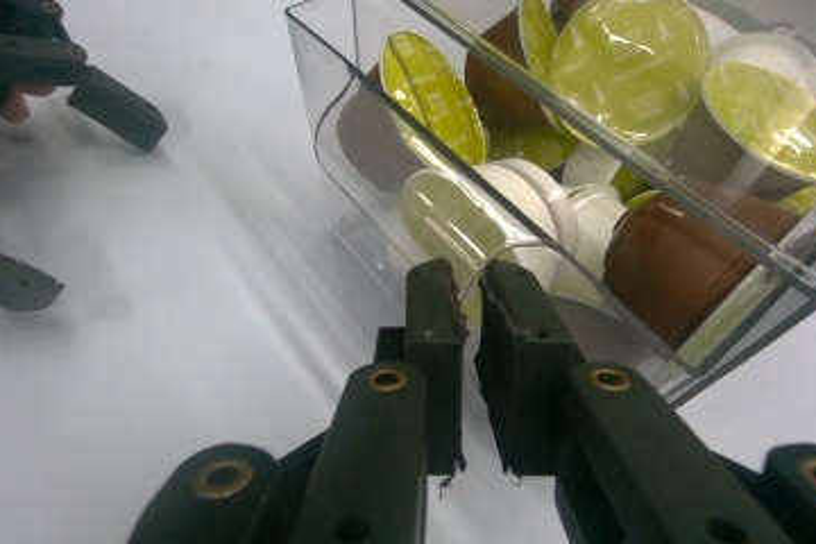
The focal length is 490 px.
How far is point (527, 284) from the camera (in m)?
0.092
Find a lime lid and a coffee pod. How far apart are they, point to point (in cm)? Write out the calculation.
Lime lid: at (422, 82), depth ~ 16.0 cm
Coffee pod: at (676, 266), depth ~ 10.7 cm
Gap in the image plane ~ 8.2 cm
Depth gap = 16.0 - 10.7 = 5.3 cm
Distance = sqrt(gap in the image plane**2 + depth gap**2) = sqrt(8.2**2 + 5.3**2) = 9.8 cm
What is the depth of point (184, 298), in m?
0.207
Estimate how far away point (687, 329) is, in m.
0.106
